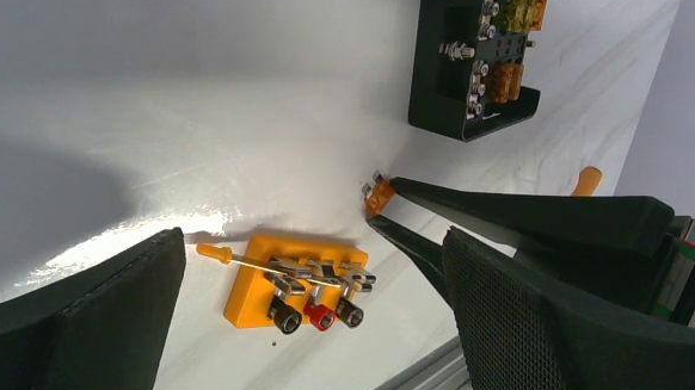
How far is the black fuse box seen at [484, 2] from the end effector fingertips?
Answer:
14.5 centimeters
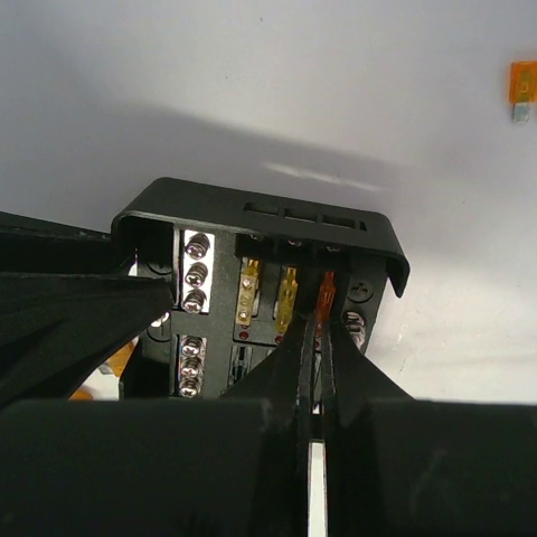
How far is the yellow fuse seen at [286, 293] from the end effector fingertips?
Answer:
1.4 centimeters
